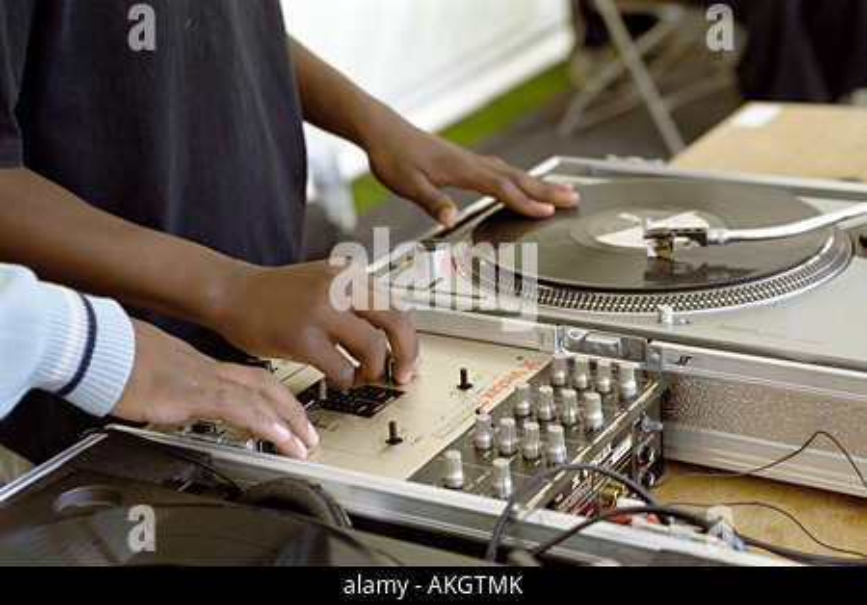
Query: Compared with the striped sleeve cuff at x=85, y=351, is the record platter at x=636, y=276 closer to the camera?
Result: no
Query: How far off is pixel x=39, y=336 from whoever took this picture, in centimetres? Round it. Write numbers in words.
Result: one hundred twelve centimetres
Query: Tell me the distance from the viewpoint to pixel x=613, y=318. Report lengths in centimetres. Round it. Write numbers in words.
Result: one hundred thirty-seven centimetres
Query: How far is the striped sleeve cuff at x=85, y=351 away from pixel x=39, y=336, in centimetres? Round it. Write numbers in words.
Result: four centimetres
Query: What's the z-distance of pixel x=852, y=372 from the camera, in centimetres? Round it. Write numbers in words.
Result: one hundred twenty-five centimetres
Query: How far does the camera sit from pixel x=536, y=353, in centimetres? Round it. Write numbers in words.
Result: one hundred thirty-seven centimetres
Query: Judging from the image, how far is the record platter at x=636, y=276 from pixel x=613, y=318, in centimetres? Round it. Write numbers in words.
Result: six centimetres
